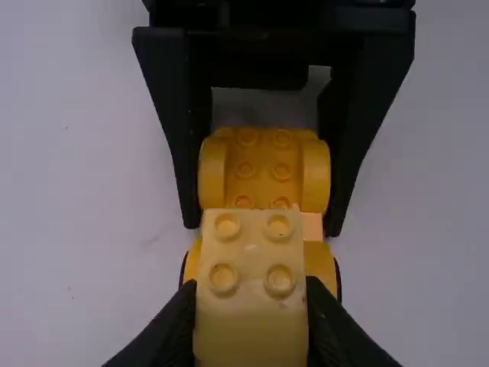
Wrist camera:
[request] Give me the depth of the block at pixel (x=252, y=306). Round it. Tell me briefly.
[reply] Looks like 8 cm.
